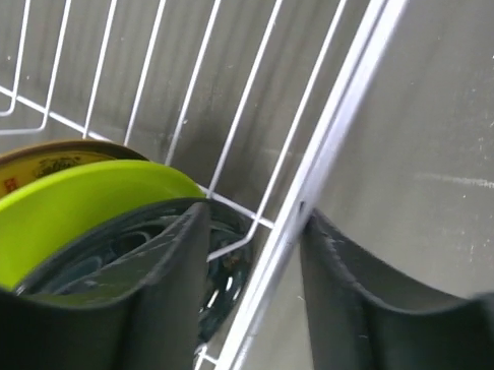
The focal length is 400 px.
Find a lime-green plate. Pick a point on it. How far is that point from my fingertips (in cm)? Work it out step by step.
Where the fingertips would meet: pixel (253, 211), depth: about 14.9 cm
Lime-green plate: pixel (41, 217), depth: about 14.6 cm
Ahead = object depth - fingertip depth = 14.6 - 14.9 = -0.3 cm
Right of the fingertips: about -7.8 cm
Down from the fingertips: about 0.2 cm
Total distance = sqrt(ahead^2 + right^2 + down^2) = sqrt((-0.3)^2 + (-7.8)^2 + 0.2^2) = 7.8 cm
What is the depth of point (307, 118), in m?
0.22
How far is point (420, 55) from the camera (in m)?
0.20
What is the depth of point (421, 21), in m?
0.19
